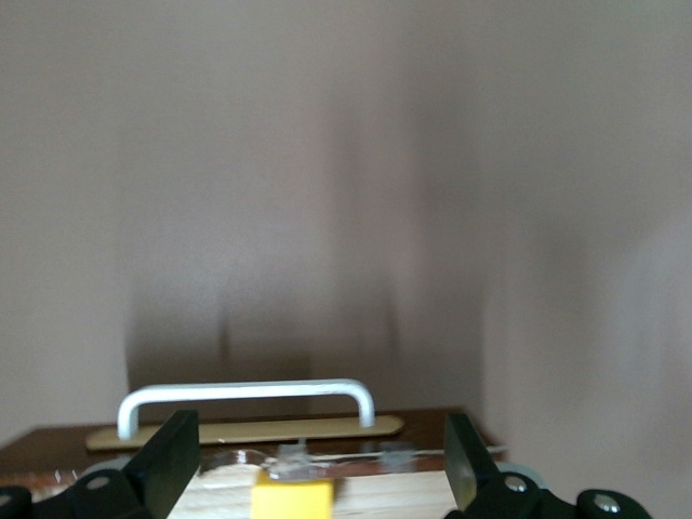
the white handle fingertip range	12 centimeters.
